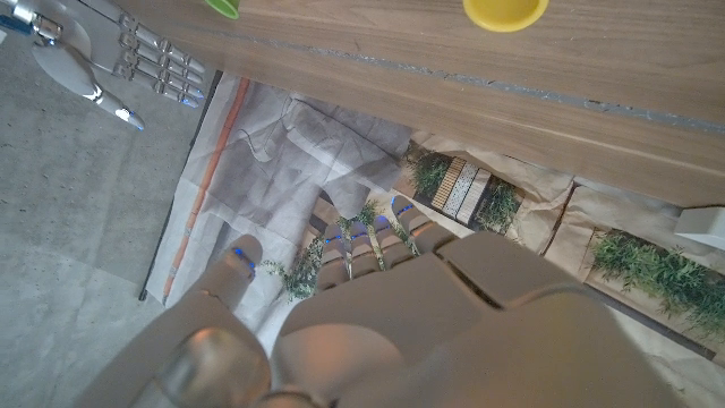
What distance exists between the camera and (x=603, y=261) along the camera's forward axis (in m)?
0.470

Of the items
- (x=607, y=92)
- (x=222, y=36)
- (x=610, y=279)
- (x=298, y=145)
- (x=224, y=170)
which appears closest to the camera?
(x=607, y=92)

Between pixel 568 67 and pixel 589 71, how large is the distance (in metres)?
0.018

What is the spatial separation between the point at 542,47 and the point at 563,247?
395 millimetres

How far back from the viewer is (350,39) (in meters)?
0.365

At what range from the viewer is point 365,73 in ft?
1.473

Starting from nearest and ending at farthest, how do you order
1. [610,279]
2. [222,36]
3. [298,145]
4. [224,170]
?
[610,279], [222,36], [298,145], [224,170]

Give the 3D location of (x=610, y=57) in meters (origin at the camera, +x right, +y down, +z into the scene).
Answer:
(0.222, -0.123, 0.223)

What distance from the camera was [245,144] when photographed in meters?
0.844

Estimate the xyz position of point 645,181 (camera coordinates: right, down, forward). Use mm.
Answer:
(454, -40, 400)

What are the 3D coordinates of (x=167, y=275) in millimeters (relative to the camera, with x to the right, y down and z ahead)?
(-719, 231, 962)

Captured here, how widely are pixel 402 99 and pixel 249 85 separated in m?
0.625

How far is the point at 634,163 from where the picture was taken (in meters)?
0.361

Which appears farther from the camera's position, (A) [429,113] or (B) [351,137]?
(B) [351,137]

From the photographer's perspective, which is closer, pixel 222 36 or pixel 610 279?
pixel 610 279

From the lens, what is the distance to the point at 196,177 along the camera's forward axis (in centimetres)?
92.8

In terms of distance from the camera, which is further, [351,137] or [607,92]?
[351,137]

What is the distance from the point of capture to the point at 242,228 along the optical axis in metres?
0.801

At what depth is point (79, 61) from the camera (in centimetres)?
34.8

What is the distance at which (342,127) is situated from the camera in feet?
2.331

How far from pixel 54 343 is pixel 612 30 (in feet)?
4.850

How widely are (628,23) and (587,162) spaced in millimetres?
292

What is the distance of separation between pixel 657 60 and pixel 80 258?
1.318 metres
